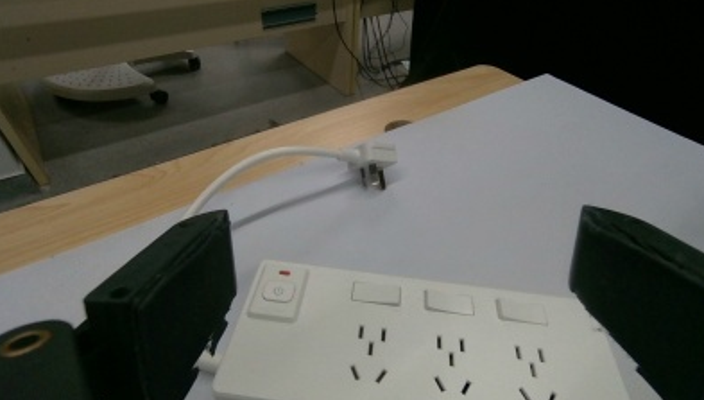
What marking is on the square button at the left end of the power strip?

A power symbol

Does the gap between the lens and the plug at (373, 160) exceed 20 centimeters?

yes

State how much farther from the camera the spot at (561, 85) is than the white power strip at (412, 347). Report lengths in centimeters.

How much farther the spot at (561, 85) is than the white power strip at (412, 347) from the camera: 30.6 centimeters.

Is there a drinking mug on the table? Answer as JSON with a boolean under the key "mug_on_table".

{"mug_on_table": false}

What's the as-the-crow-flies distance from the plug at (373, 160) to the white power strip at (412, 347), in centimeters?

As the crow flies, the plug at (373, 160) to the white power strip at (412, 347) is 15.9 centimeters.

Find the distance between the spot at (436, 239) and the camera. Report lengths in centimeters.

The image puts the spot at (436, 239) at a depth of 30.5 centimeters.

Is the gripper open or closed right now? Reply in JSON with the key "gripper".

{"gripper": "open"}

